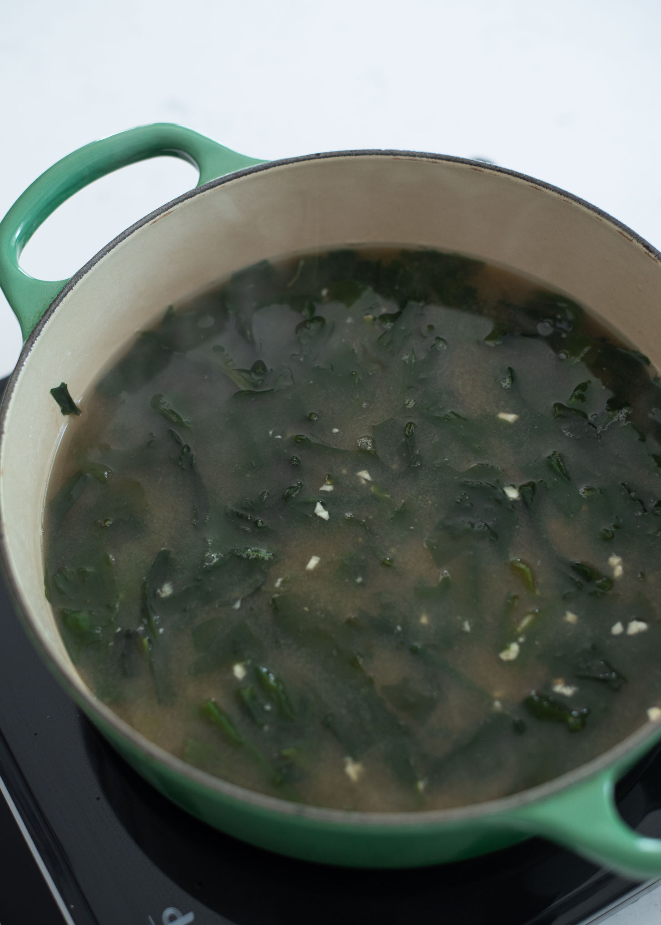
Could you estimate how far the seaweed piece near [555, 710] is from the camera?
=> 441 millimetres
